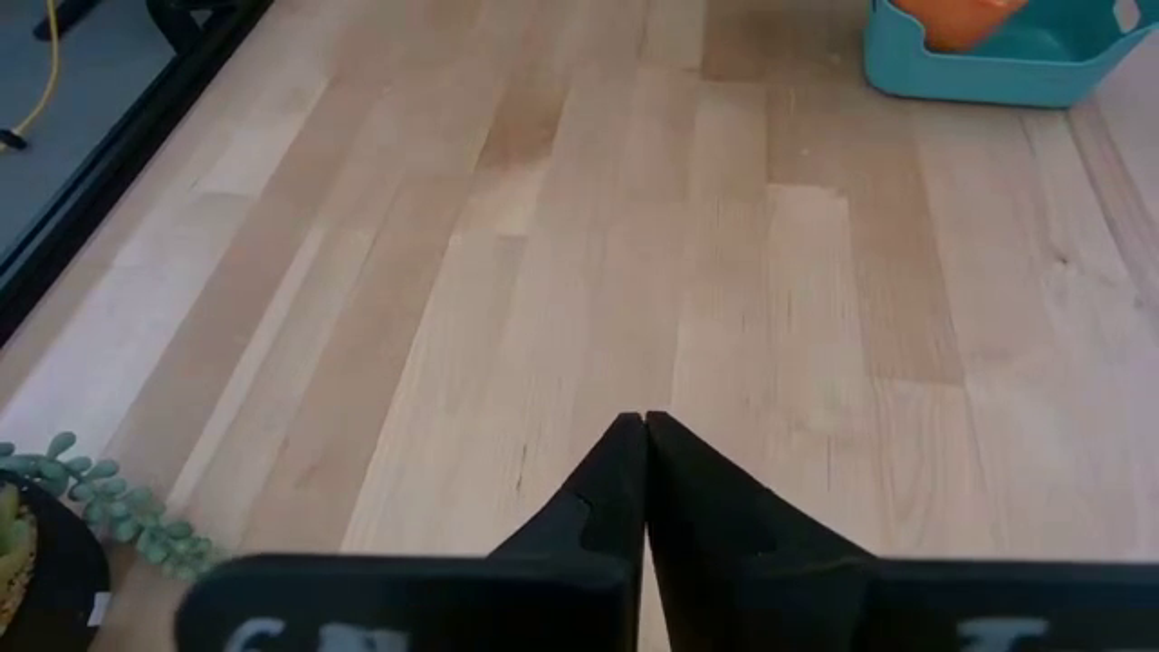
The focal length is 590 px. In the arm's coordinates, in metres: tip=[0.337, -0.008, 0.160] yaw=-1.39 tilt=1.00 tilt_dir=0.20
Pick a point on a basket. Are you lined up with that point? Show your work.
Basket: pixel (987, 69)
Going straight down, the gripper lands at: (626, 617)
Offset right in the picture: about 0.236 m
Offset up in the picture: about 0.297 m
Picture right, in the arm's axes = (cos(yaw), sin(yaw)) = (cos(-1.39), sin(-1.39)) = (0.180, -0.984)
Picture up, in the arm's axes = (-sin(yaw), cos(yaw)) = (0.984, 0.180)
Move = offset right * picture right + offset up * picture up = 0.236 * (0.180, -0.984) + 0.297 * (0.984, 0.180) = (0.335, -0.179) m
Target = tip + move = (0.337, -0.008) + (0.335, -0.179) = (0.672, -0.187) m
Length of the move = sqrt(0.335^2 + (-0.179)^2) = 0.380 m
Lined up (within 0.02 m)? 0.380 >= 0.02, so no
